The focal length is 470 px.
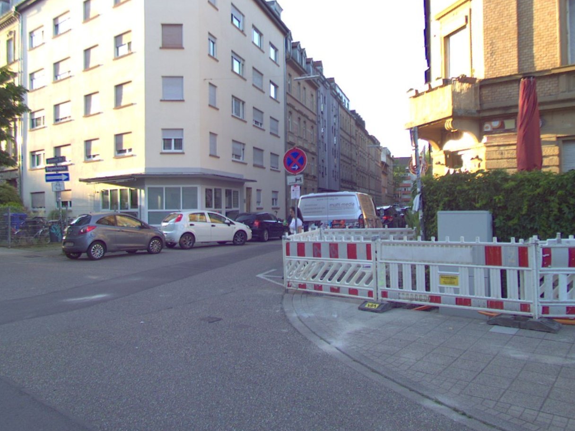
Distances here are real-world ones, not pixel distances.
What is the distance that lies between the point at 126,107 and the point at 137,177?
4.54 metres

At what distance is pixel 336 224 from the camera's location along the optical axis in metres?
12.0

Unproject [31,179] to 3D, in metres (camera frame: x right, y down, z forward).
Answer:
(-18.45, -2.50, 32.85)

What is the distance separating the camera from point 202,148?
83.2 feet

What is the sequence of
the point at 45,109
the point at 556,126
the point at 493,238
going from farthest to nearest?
the point at 45,109
the point at 556,126
the point at 493,238

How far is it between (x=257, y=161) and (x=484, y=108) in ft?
70.5

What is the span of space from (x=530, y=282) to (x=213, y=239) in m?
14.2

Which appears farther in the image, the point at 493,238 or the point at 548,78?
the point at 548,78

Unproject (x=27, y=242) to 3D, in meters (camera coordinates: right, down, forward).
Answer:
(-11.41, 1.17, 20.05)

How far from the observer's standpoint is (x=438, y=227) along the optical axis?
8176 millimetres

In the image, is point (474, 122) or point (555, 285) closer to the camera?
point (555, 285)

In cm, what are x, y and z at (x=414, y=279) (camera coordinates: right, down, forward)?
(222, 109, 854)

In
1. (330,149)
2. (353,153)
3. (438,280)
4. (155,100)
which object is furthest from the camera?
(353,153)

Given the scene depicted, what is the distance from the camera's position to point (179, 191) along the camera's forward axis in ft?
81.8

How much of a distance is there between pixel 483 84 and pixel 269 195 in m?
23.2

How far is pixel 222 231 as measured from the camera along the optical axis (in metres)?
19.3

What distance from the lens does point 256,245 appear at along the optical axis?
66.6ft

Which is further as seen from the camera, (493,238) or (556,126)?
(556,126)

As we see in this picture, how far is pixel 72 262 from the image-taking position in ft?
48.1

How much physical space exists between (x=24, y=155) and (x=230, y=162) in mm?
16499

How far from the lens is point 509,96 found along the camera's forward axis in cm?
1393

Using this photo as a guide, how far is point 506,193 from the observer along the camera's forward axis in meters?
7.55

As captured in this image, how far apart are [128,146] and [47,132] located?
31.4ft
